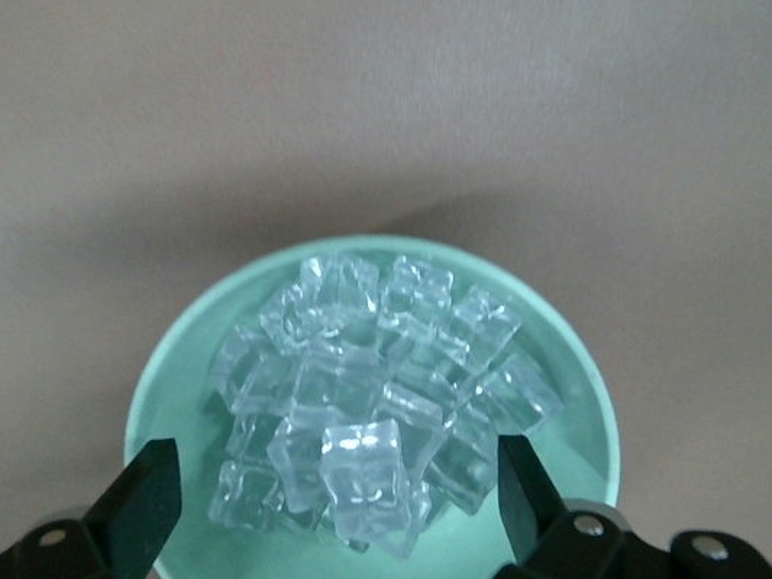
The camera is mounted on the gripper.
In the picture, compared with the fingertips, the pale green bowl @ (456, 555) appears lower.
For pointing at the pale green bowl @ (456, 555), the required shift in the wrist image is down.
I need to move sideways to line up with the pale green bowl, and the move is 4 cm to the right.
